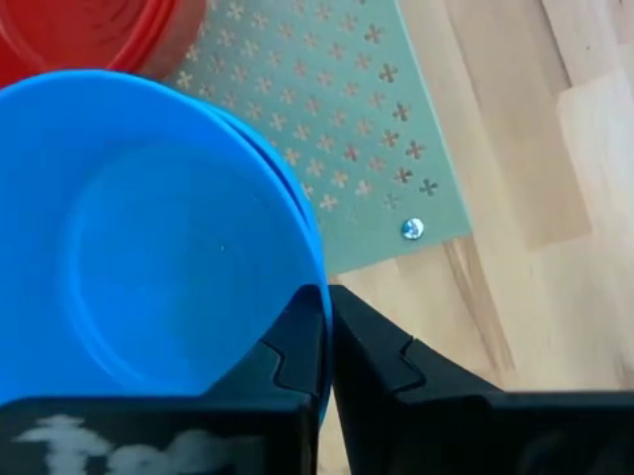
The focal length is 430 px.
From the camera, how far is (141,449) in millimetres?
35

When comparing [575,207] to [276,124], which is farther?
[575,207]

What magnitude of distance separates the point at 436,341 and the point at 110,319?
250 millimetres

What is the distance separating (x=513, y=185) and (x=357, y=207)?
0.168 m

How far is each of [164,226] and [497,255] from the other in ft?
0.816

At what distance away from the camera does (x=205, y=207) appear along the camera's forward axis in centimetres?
13.9

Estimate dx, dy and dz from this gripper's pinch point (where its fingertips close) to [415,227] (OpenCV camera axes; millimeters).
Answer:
(37, -22, 73)

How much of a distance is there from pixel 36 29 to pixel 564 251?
1.101 ft

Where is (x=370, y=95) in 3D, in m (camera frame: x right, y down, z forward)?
(0.021, -0.058, 0.176)

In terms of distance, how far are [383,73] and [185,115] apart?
95 mm

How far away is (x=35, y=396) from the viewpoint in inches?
4.90

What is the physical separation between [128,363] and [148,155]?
0.244 ft

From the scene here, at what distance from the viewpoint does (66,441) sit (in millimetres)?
35

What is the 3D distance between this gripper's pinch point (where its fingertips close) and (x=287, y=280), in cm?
3.1

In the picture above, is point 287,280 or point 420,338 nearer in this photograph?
point 287,280

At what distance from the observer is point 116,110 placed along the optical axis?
0.110 m

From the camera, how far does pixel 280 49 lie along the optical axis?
177 millimetres

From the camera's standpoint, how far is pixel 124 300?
0.148 metres

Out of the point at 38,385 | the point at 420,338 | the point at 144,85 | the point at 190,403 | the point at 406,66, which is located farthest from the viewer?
the point at 420,338

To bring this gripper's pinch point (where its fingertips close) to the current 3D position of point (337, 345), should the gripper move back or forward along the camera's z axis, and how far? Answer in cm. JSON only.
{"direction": "back", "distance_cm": 2.0}

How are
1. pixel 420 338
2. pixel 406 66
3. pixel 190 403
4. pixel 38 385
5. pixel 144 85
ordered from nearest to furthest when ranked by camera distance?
pixel 190 403
pixel 144 85
pixel 38 385
pixel 406 66
pixel 420 338

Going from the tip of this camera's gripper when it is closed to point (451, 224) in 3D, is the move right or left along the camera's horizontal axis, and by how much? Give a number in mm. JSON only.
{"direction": "right", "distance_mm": 51}

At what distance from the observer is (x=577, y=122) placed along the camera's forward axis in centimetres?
29.1

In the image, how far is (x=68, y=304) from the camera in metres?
0.145

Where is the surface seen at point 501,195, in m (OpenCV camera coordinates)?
(0.127, -0.029, 0.306)

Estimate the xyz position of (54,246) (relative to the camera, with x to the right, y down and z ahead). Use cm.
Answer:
(-8.9, 0.3, 14.0)
